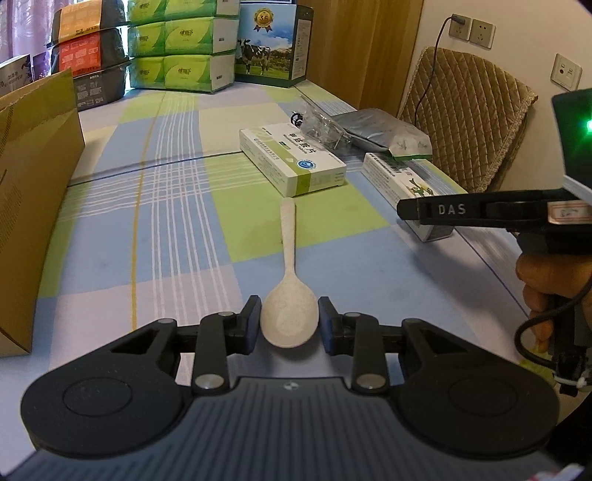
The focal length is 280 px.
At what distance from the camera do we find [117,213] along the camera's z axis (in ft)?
0.74

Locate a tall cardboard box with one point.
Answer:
[33, 185]

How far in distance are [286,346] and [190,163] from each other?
0.785ft

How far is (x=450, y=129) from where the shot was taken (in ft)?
2.24

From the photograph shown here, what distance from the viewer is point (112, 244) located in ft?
0.65

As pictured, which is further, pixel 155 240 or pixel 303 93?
pixel 303 93

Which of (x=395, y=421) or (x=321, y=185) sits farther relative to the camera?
(x=321, y=185)

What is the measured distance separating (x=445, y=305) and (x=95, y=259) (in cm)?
27.8

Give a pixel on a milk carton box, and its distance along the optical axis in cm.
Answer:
[270,48], 50.5 cm

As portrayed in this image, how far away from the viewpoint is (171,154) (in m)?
0.31

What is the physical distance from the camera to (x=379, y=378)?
0.199ft

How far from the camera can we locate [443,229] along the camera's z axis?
8.97 inches

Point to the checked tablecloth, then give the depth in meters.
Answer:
(167, 229), 0.216 meters

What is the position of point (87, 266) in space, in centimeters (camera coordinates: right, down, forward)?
(-16.2, 2.5, 17.6)

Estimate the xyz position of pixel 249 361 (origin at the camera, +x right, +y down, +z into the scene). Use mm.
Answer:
(-23, 71, 143)

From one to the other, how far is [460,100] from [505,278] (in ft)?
2.21

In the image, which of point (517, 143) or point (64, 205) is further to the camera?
point (517, 143)

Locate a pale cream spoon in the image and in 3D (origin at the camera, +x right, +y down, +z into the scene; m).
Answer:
(289, 315), at (0.000, 0.044, 0.150)

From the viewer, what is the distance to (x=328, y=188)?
0.924 feet

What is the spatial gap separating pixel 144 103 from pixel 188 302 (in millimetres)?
486

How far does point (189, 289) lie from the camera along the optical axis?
17.7cm
